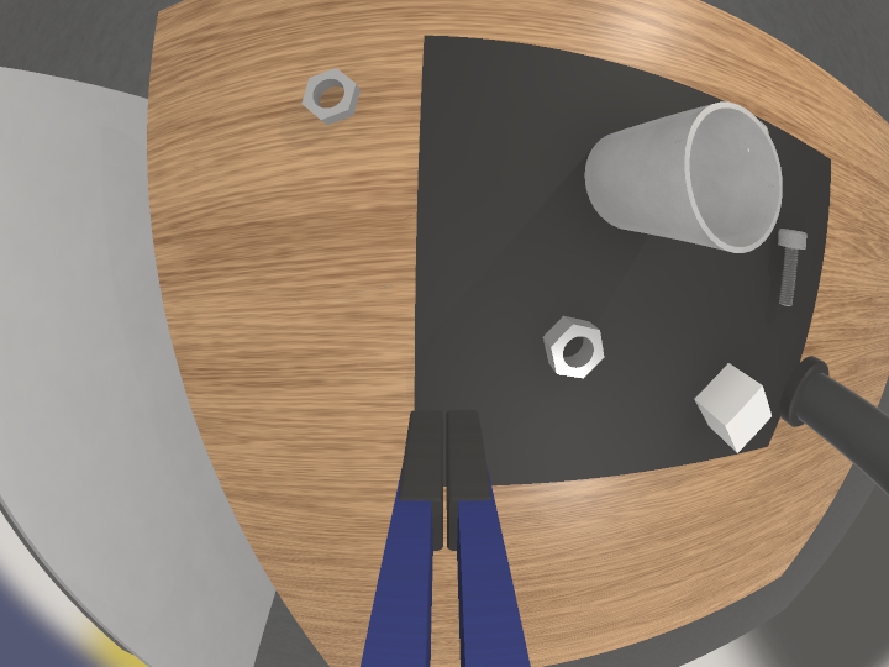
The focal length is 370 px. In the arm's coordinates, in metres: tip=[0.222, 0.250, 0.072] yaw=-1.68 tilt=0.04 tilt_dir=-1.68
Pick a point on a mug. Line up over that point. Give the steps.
Mug: at (721, 178)
Going straight down, the gripper lands at: (434, 297)
Error right in the image ≈ 0.177 m
Error up in the image ≈ 0.094 m
Image right, in the arm's axes = (cos(yaw), sin(yaw)) = (cos(-1.68), sin(-1.68)) = (-0.109, -0.994)
Image up, in the arm's axes = (-sin(yaw), cos(yaw)) = (0.994, -0.109)
Move = error right · image right + error up · image up = 0.177 · (-0.109, -0.994) + 0.094 · (0.994, -0.109) = (0.074, -0.186) m
Goal = tip + move = (0.222, 0.250) + (0.074, -0.186) = (0.296, 0.064) m
Length of the move = √(0.074² + (-0.186)²) = 0.200 m
Already lined up (within 0.02 m)? 0.200 ≥ 0.02, so no
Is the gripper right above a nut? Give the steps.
Nut: at (584, 355)
Going straight down, the gripper lands at: (434, 297)
Error right in the image ≈ 0.112 m
Error up in the image ≈ -0.043 m
Image right, in the arm's axes = (cos(yaw), sin(yaw)) = (cos(-1.68), sin(-1.68)) = (-0.109, -0.994)
Image up, in the arm's axes = (-sin(yaw), cos(yaw)) = (0.994, -0.109)
Move = error right · image right + error up · image up = 0.112 · (-0.109, -0.994) + (-0.043) · (0.994, -0.109) = (-0.055, -0.107) m
Goal = tip + move = (0.222, 0.250) + (-0.055, -0.107) = (0.167, 0.143) m
Length of the move = √((-0.055)² + (-0.107)²) = 0.120 m
Lined up (within 0.02 m)? 0.120 ≥ 0.02, so no
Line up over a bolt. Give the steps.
Bolt: at (789, 274)
Going straight down, the gripper lands at: (434, 297)
Error right in the image ≈ 0.332 m
Error up in the image ≈ 0.031 m
Image right, in the arm's axes = (cos(yaw), sin(yaw)) = (cos(-1.68), sin(-1.68)) = (-0.109, -0.994)
Image up, in the arm's axes = (-sin(yaw), cos(yaw)) = (0.994, -0.109)
Move = error right · image right + error up · image up = 0.332 · (-0.109, -0.994) + 0.031 · (0.994, -0.109) = (-0.005, -0.333) m
Goal = tip + move = (0.222, 0.250) + (-0.005, -0.333) = (0.217, -0.083) m
Length of the move = √((-0.005)² + (-0.333)²) = 0.333 m
Already lined up (within 0.02 m)? 0.333 ≥ 0.02, so no
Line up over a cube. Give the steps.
Cube: at (734, 406)
Going straight down, the gripper lands at: (434, 297)
Error right in the image ≈ 0.260 m
Error up in the image ≈ -0.085 m
Image right, in the arm's axes = (cos(yaw), sin(yaw)) = (cos(-1.68), sin(-1.68)) = (-0.109, -0.994)
Image up, in the arm's axes = (-sin(yaw), cos(yaw)) = (0.994, -0.109)
Move = error right · image right + error up · image up = 0.260 · (-0.109, -0.994) + (-0.085) · (0.994, -0.109) = (-0.113, -0.249) m
Goal = tip + move = (0.222, 0.250) + (-0.113, -0.249) = (0.109, 0.001) m
Length of the move = √((-0.113)² + (-0.249)²) = 0.273 m
Already lined up (within 0.02 m)? 0.273 ≥ 0.02, so no
